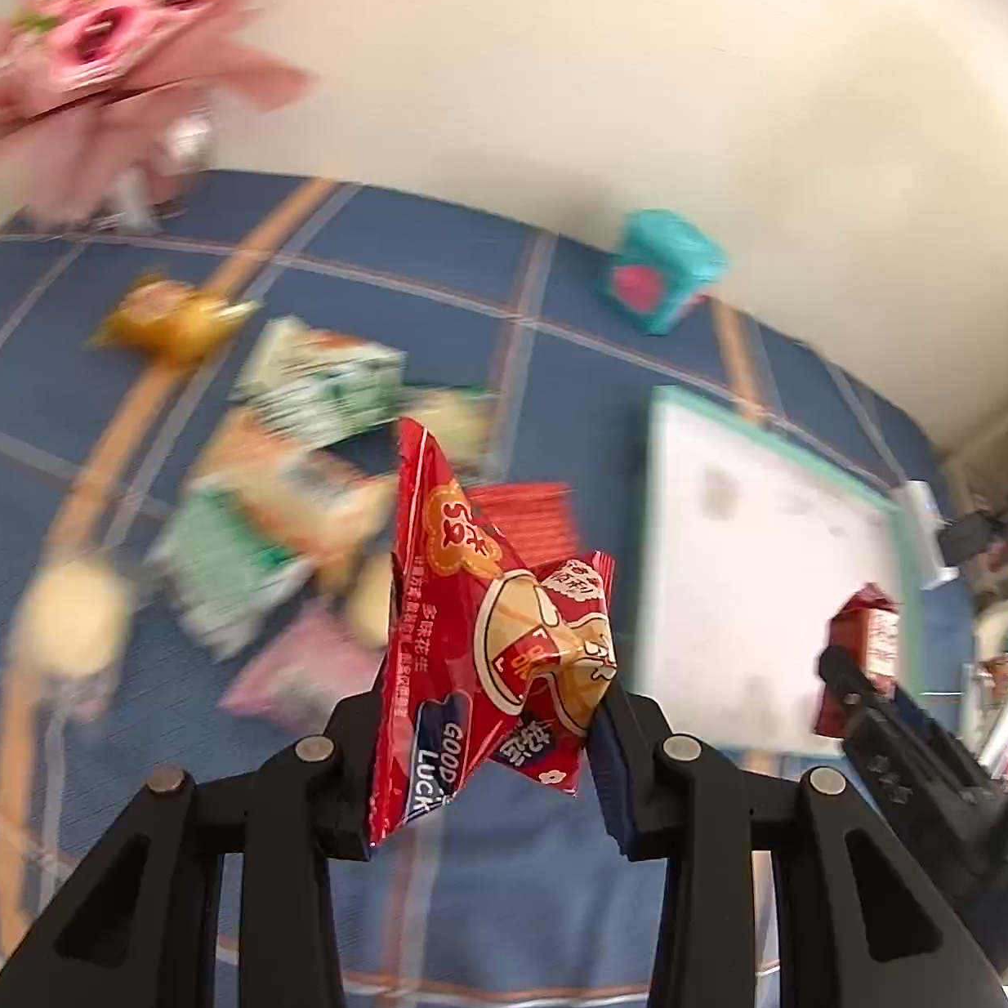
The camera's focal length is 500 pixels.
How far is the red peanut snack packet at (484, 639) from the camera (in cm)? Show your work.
Physical size ≈ 3.6 cm
Edge pixels: (389, 632), (583, 647)
Size in pixels = √((583 - 389)² + (647 - 632)²) = 195 px
Depth = focal length · physical size / size in pixels = 500 · 3.6 / 195 = 9.2 cm
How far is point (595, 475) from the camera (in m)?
0.314
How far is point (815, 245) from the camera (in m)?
0.378
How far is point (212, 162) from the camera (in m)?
0.376
